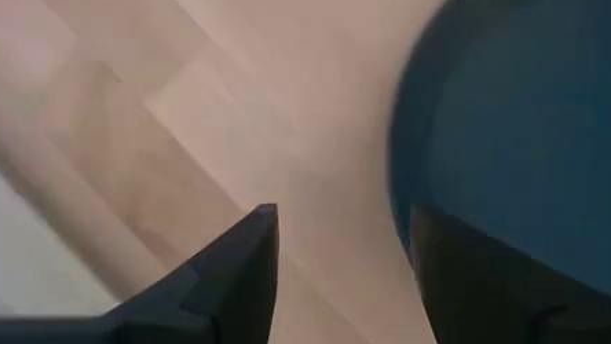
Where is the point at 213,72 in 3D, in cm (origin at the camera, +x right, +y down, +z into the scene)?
(-4.5, -4.9, 21.7)

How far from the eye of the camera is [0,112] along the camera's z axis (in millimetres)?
226

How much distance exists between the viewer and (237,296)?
0.068 metres

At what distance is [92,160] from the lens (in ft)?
0.731

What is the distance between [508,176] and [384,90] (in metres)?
0.069

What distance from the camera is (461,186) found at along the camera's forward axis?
0.671 feet

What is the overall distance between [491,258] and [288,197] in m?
0.143

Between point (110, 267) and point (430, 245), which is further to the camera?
point (110, 267)

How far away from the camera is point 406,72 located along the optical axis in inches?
8.19

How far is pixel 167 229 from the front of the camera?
22.0 centimetres

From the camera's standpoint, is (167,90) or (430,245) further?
(167,90)

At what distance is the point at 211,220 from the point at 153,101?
66 mm

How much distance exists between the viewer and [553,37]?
19.7 cm

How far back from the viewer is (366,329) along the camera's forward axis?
213 mm

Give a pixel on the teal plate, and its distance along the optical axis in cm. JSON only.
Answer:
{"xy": [573, 113], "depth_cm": 20.0}

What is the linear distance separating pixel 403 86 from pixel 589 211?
0.331ft

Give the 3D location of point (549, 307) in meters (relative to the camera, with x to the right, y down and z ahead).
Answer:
(0.034, 0.019, 0.062)
